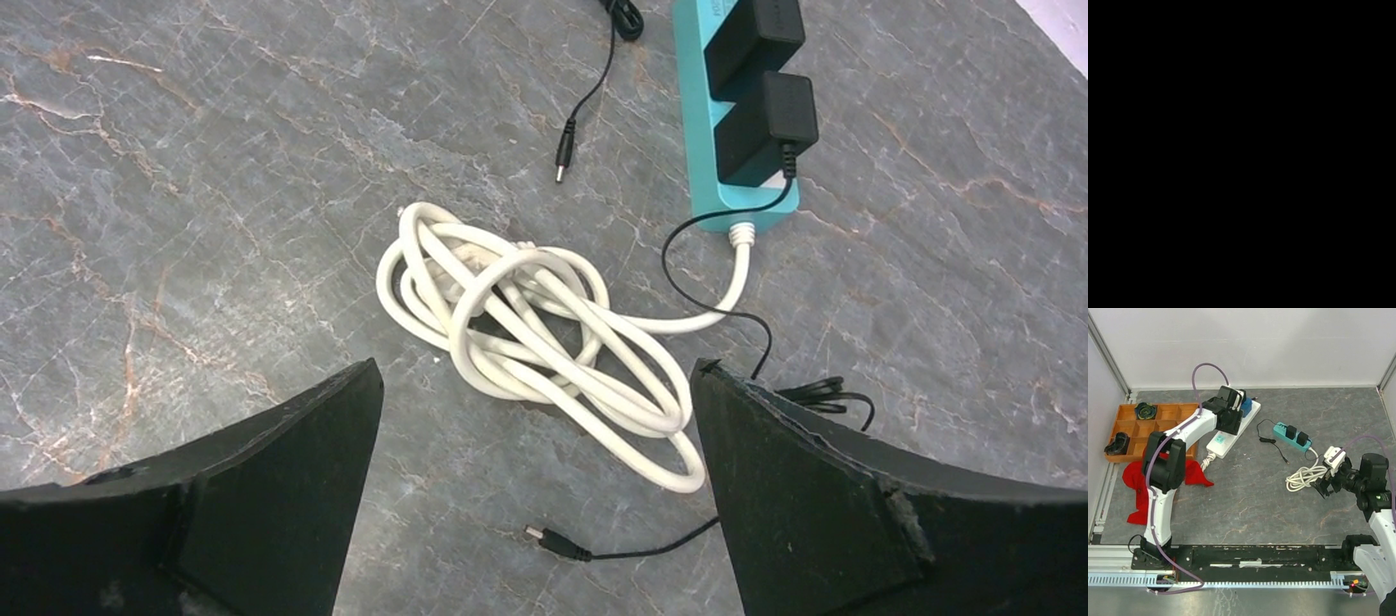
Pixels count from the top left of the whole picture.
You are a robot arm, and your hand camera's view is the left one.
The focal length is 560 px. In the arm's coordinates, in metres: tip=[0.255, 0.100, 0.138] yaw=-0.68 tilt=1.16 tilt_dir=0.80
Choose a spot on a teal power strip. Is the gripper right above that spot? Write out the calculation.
Teal power strip: at (750, 195)
Spot straight below the gripper: (483, 410)
Error right in the image: about 0.134 m
Error up in the image: about 0.111 m
Image right, in the arm's axes = (cos(yaw), sin(yaw)) = (cos(-0.68), sin(-0.68)) = (0.778, -0.629)
Image up, in the arm's axes = (-sin(yaw), cos(yaw)) = (0.629, 0.778)
Move = error right * image right + error up * image up = 0.134 * (0.778, -0.629) + 0.111 * (0.629, 0.778) = (0.174, 0.002) m
Target = tip + move = (0.255, 0.100) + (0.174, 0.002) = (0.429, 0.102) m
Distance to move = sqrt(0.174^2 + 0.002^2) = 0.174 m
Lined up (within 0.02 m)? 0.174 >= 0.02, so no
